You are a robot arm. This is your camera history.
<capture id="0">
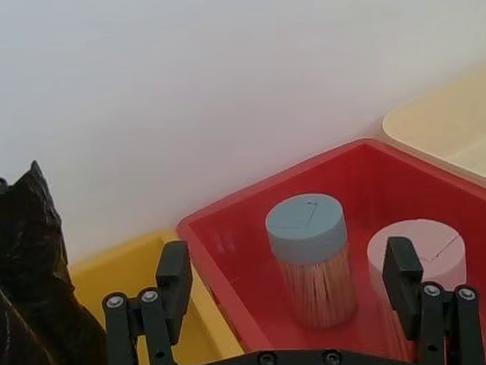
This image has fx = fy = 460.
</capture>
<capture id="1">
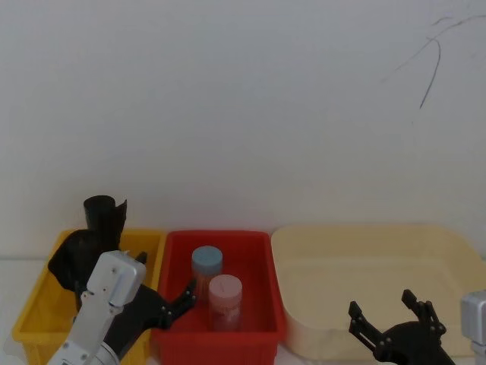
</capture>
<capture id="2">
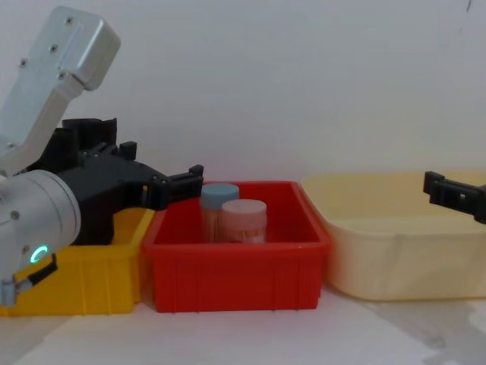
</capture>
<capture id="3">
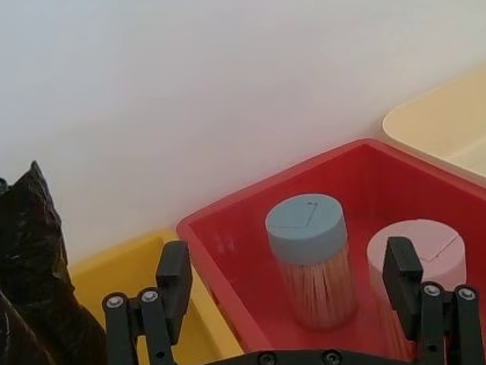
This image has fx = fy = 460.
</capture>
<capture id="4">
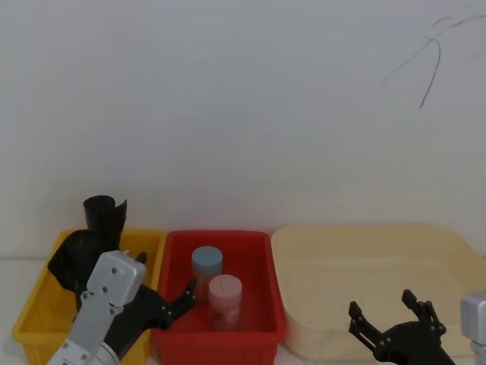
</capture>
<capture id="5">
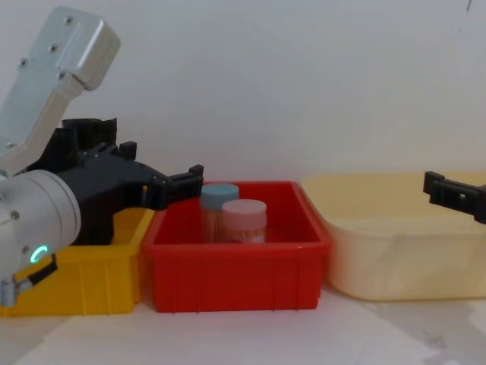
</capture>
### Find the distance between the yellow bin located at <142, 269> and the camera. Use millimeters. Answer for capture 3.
Somewhere near 345 millimeters.

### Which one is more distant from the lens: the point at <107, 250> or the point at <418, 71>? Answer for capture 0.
The point at <418, 71> sits farther back.

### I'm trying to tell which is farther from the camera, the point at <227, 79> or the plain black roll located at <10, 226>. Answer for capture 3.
The point at <227, 79> is the more distant one.

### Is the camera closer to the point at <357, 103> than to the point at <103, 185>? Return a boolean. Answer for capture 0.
False

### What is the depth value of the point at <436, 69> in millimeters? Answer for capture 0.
448 millimeters or so.

